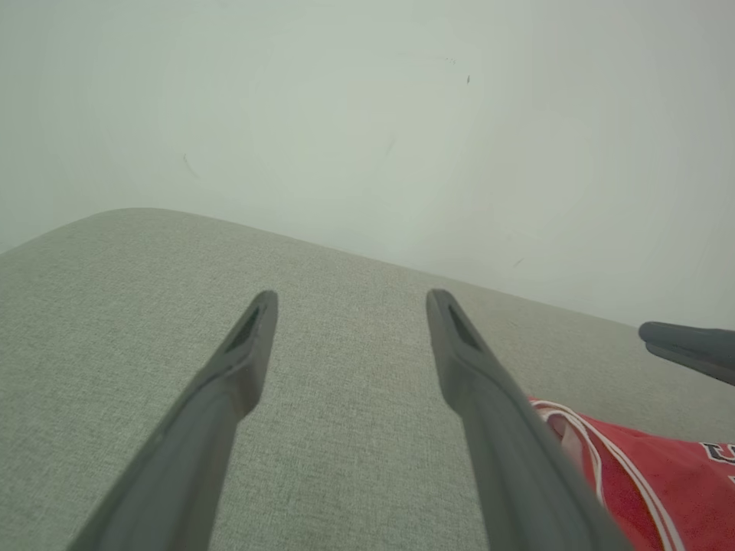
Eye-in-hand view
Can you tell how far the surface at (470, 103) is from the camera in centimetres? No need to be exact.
55
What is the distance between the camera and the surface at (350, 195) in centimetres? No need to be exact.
61
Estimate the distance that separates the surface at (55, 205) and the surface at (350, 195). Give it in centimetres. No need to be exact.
55
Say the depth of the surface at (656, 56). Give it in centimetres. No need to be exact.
51
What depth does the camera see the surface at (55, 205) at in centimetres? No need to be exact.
64
